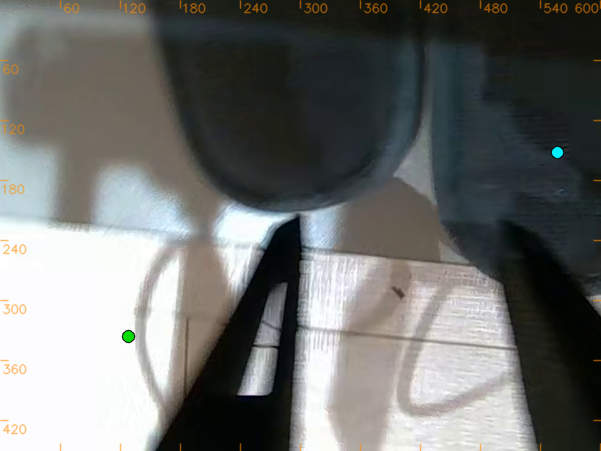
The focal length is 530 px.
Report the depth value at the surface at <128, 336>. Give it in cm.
28.2

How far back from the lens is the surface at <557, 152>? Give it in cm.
14.0

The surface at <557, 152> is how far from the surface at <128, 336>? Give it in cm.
22.7

